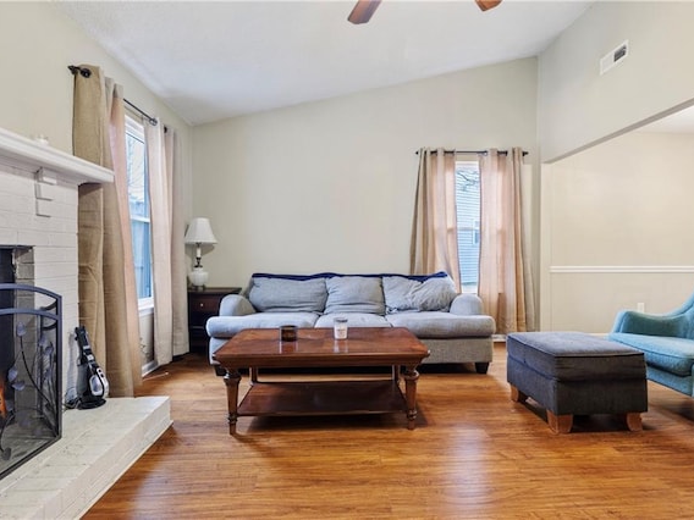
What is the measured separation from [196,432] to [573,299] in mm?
4108

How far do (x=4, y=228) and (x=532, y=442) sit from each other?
2.73 metres

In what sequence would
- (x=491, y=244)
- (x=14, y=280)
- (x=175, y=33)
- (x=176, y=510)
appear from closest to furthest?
(x=176, y=510) < (x=14, y=280) < (x=175, y=33) < (x=491, y=244)

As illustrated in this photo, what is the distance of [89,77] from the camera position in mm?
2648

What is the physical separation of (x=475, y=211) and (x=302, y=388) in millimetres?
2927

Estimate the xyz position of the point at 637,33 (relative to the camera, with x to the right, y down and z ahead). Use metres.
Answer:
(2.16, -1.69, 3.13)

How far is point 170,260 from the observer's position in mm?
3869

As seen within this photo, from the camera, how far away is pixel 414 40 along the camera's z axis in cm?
370

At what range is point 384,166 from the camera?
465cm

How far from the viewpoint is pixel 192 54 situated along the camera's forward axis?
3.13m

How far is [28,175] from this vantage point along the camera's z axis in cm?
201

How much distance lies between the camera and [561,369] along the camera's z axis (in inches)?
89.6

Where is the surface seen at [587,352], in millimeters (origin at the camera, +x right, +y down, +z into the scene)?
(1314, 505, 2303)

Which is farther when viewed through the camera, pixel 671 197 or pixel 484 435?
pixel 671 197

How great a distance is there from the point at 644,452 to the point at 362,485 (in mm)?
1451

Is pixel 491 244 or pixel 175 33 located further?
pixel 491 244

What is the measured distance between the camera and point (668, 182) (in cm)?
469

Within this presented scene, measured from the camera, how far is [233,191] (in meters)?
4.62

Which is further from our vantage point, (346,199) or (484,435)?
(346,199)

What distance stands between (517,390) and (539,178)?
2.76m

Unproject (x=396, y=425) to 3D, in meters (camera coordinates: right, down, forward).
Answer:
(0.28, 0.95, 2.42)

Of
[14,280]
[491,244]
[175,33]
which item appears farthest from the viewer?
[491,244]

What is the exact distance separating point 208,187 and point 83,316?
2.37 metres
